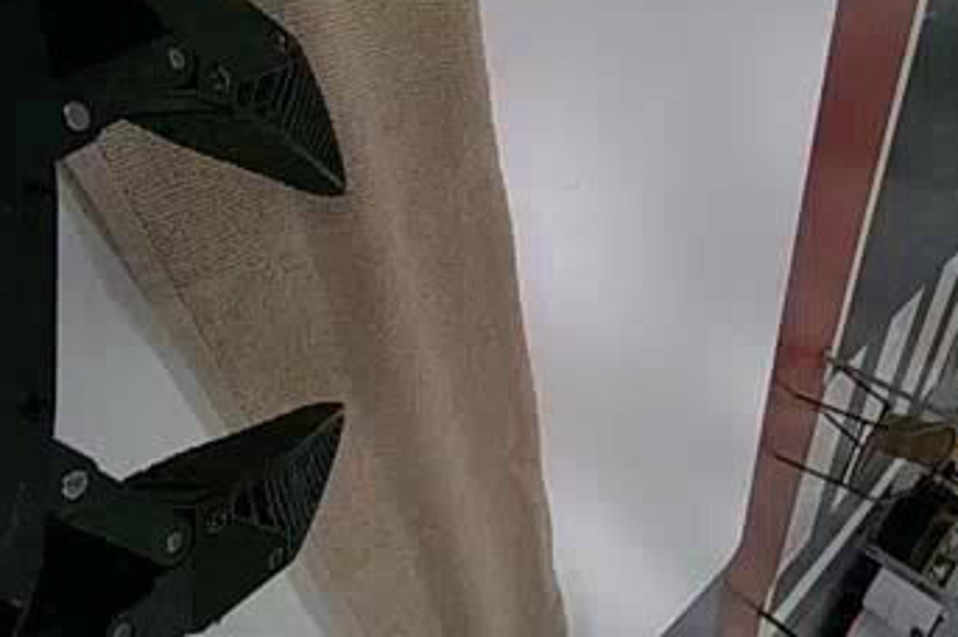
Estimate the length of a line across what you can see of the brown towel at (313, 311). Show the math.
True size ~ 16.3 cm
Opposite edges: (168, 332), (516, 283)
Size in the image = sqrt((516 - 168)**2 + (332 - 283)**2) = 351 px
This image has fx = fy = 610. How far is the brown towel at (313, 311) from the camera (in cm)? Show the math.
Depth = focal length * true size / size in the image = 610 * 16.3 / 351 = 28.3 cm
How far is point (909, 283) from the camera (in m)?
4.039
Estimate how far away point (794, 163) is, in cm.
52.1
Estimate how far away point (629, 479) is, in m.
0.540
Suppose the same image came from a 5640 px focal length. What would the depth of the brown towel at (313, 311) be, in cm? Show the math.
Depth = focal length * true size / size in the image = 5640 * 16.3 / 351 = 261.9 cm
